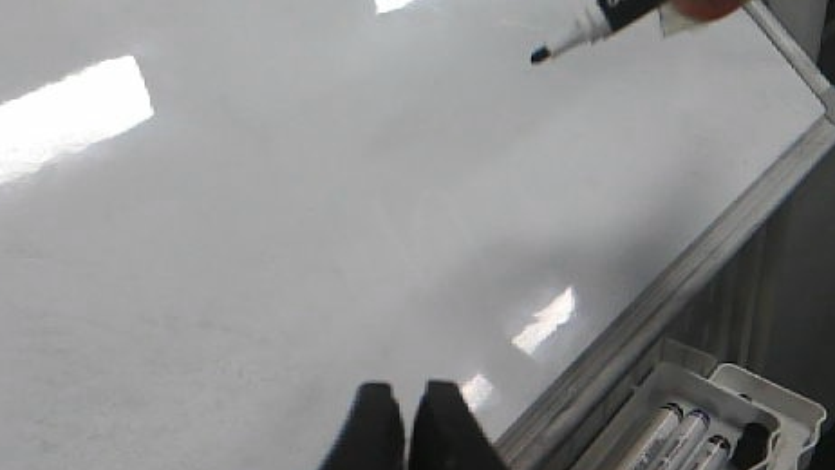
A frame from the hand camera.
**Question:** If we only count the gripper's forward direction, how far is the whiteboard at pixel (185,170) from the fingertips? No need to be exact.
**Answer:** Approximately 22 cm.

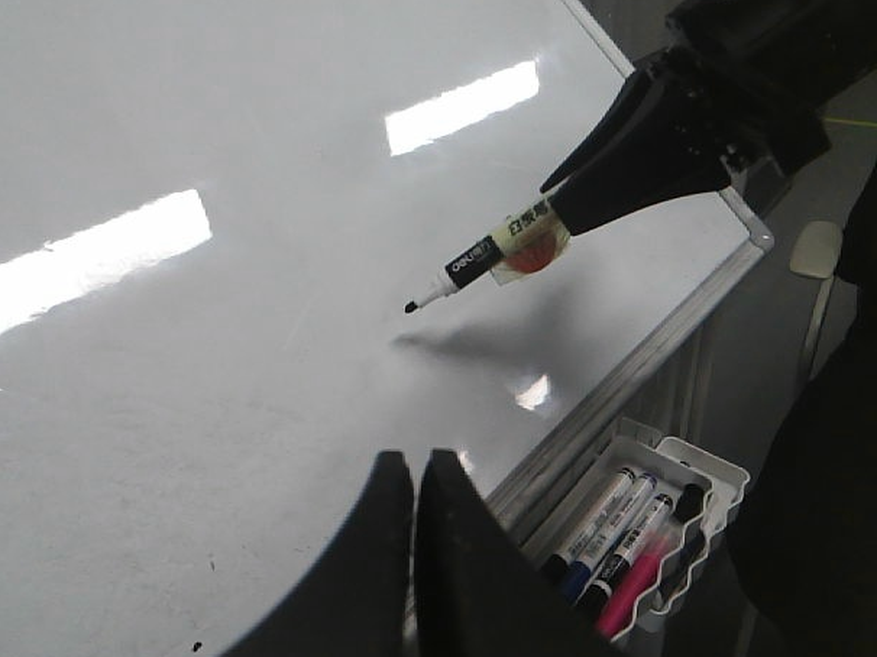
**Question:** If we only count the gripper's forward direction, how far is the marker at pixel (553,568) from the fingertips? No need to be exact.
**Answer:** Approximately 32 cm.

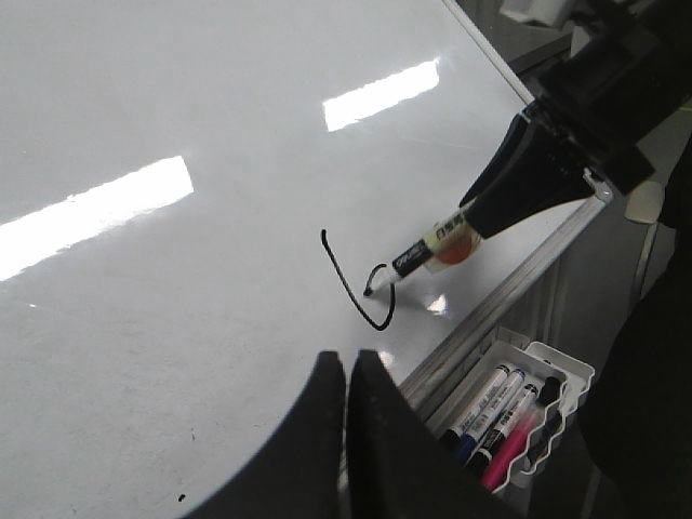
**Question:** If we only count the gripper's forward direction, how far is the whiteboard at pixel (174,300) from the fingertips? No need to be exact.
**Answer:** Approximately 18 cm.

